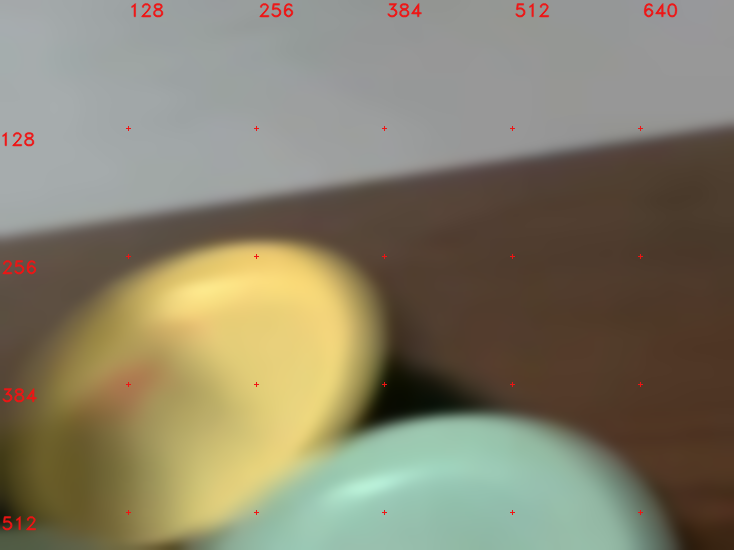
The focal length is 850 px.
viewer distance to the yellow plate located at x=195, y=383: 441 mm
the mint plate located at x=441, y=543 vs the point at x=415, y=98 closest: the mint plate located at x=441, y=543
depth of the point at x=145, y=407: 438 mm
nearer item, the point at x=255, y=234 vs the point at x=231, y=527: the point at x=231, y=527
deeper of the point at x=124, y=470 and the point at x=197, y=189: the point at x=197, y=189
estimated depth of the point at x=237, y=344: 452 mm
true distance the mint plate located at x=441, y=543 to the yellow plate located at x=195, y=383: 174 mm
